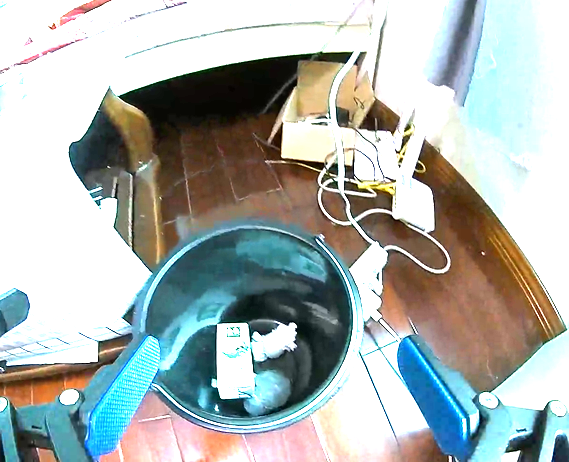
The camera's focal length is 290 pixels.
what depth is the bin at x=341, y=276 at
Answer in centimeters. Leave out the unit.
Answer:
30.0
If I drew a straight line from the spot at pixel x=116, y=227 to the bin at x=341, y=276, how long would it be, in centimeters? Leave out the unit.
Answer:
50.1
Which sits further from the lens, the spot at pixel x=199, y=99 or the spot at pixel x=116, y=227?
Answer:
spot at pixel x=199, y=99
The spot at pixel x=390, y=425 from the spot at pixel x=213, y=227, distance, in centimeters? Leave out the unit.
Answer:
43.3
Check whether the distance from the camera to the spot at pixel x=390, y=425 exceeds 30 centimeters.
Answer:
Yes
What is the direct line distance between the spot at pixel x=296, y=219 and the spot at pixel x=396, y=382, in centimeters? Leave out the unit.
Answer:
41.2
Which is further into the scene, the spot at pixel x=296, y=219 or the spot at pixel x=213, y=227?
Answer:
spot at pixel x=296, y=219
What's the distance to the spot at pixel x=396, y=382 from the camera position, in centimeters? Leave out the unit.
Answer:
43.9
